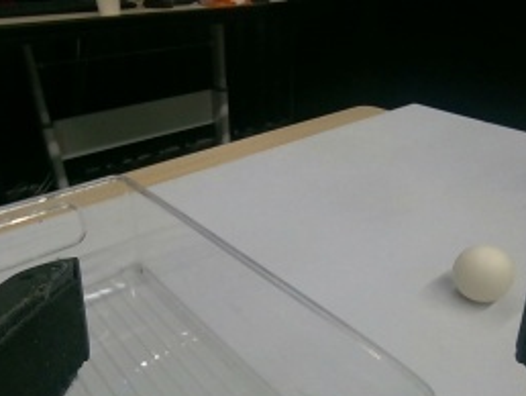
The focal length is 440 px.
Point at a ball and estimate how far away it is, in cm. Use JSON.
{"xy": [482, 272], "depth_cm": 29.8}
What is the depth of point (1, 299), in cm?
6.8
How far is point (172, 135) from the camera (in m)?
2.311
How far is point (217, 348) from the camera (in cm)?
28.4
